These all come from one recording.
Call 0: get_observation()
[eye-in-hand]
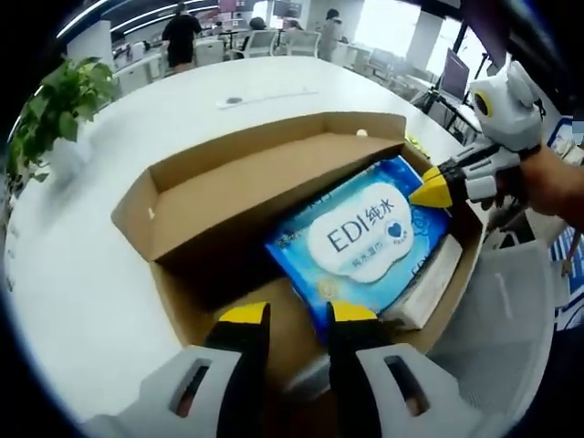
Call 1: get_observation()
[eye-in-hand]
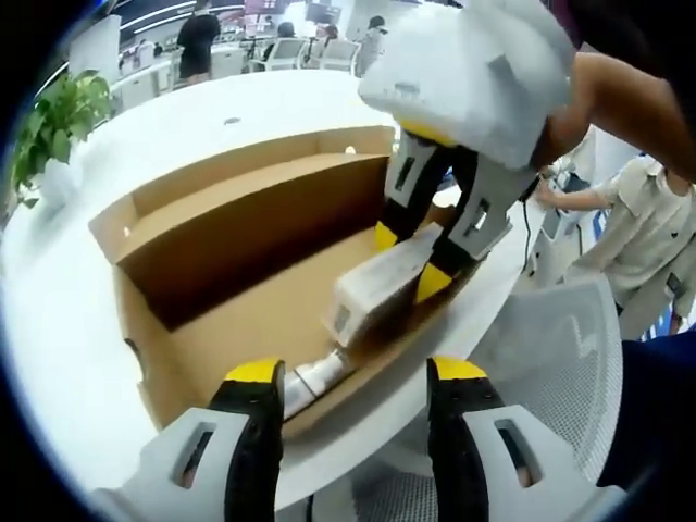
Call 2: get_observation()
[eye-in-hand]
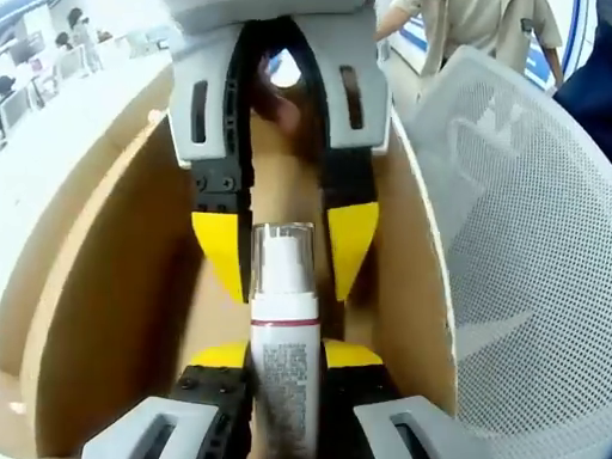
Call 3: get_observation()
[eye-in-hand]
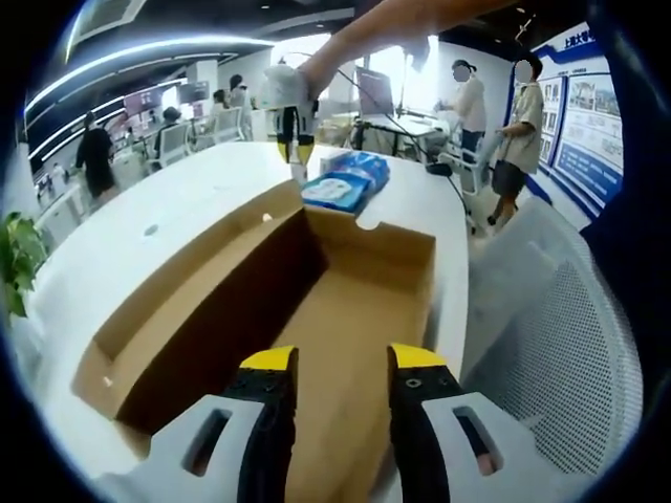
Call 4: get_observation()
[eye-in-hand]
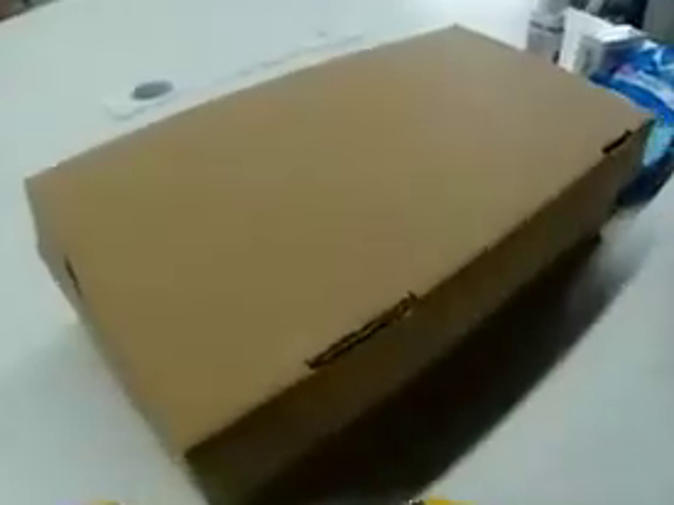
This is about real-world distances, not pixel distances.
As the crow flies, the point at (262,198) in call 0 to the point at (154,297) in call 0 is 168 millimeters.
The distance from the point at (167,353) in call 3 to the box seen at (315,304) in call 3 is 173 millimeters.
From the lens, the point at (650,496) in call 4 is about 190 millimeters away.
